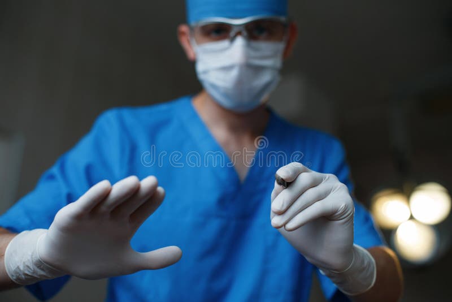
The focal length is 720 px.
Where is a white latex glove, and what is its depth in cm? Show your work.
Location: (91, 236)
Edge pixels: (7, 268), (163, 198)
Apparent span = √((163 − 7)² + (268 − 198)²) = 171 px
Real span ≈ 19.4 cm
Distance = focal length × real span / apparent span = 720 × 19.4 / 171 = 81.7 cm
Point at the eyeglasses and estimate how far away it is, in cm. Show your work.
Location: (240, 27)
Edge pixels: (192, 31), (287, 26)
Apparent span = √((287 − 192)² + (31 − 26)²) = 95 px
Real span ≈ 14.5 cm
Distance = focal length × real span / apparent span = 720 × 14.5 / 95 = 109.9 cm
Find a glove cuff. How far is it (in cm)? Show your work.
Location: (27, 259)
Edge pixels: (18, 233), (35, 282)
Apparent span = √((35 − 18)² + (282 − 233)²) = 52 px
Real span ≈ 6.1 cm
Distance = focal length × real span / apparent span = 720 × 6.1 / 52 = 84.5 cm
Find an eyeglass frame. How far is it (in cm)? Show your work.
Location: (240, 23)
Edge pixels: (189, 25), (288, 22)
Apparent span = √((288 − 189)² + (25 − 22)²) = 99 px
Real span ≈ 14.8 cm
Distance = focal length × real span / apparent span = 720 × 14.8 / 99 = 107.6 cm
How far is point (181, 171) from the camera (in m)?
1.026
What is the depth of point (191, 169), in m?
1.044
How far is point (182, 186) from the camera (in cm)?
102.1
